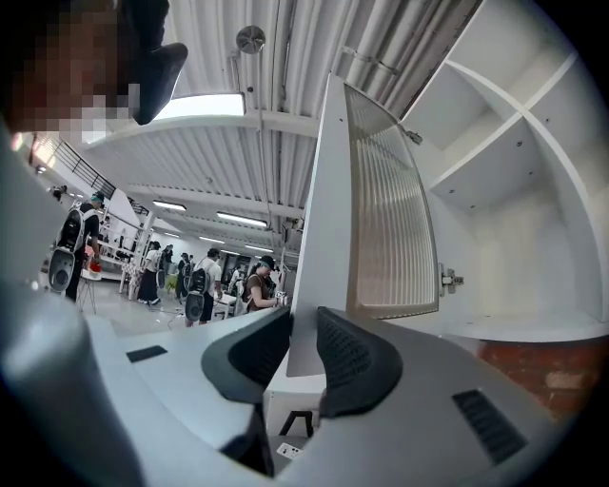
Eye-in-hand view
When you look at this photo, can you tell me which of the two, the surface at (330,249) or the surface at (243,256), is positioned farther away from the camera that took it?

The more distant is the surface at (243,256).

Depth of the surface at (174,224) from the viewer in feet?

It's roughly 11.9 feet from the lens.

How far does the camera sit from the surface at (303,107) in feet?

3.8 feet or so.

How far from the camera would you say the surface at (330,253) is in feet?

Its depth is about 0.4 feet.

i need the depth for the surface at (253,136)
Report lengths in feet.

Depth: 5.0 feet.

